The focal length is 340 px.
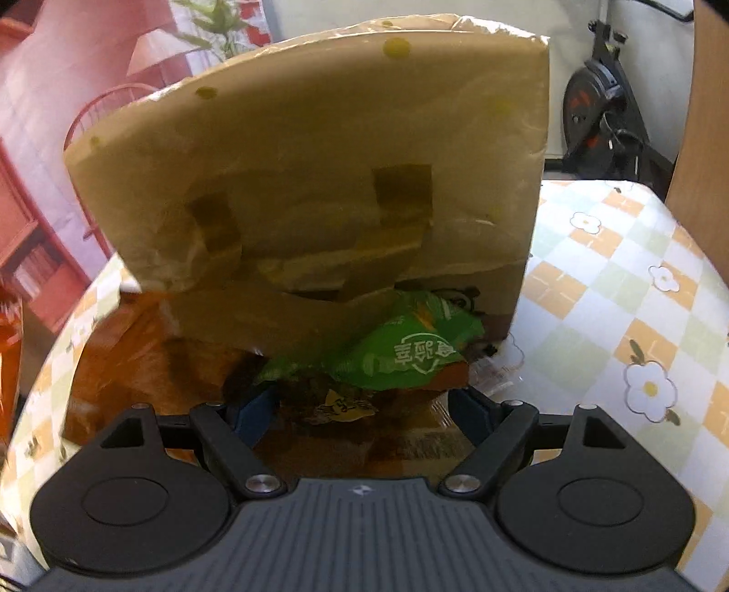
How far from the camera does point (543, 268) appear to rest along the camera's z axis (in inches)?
11.46

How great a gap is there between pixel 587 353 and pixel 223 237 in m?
0.276

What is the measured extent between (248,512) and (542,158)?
0.176m

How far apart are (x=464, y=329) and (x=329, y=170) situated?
4.88 inches

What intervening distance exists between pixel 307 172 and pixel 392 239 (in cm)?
5.8

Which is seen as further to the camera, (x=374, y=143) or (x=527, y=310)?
(x=527, y=310)

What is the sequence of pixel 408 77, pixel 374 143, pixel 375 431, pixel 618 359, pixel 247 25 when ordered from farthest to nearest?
pixel 247 25 → pixel 618 359 → pixel 375 431 → pixel 374 143 → pixel 408 77

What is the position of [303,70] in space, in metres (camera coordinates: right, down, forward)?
(-0.025, -0.096, 0.116)

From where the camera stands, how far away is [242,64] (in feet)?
0.376

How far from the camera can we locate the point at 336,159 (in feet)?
0.491

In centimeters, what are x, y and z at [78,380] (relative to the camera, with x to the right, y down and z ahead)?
(-15.4, 4.3, 13.3)

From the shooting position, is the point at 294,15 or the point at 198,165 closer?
the point at 198,165

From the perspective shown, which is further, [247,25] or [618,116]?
[247,25]

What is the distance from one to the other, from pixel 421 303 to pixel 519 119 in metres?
0.113

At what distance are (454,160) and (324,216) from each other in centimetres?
7.3

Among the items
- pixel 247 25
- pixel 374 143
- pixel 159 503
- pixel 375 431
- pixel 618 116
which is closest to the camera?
pixel 159 503

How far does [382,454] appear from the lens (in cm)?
18.4

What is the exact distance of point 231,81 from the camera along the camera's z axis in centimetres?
11.9

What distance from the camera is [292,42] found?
0.256 m

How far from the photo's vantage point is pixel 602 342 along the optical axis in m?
0.227

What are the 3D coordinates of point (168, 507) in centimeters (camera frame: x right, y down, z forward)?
(-3.4, 3.6, 4.4)

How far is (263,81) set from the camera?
0.119 m

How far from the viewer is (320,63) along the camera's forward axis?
0.113 metres
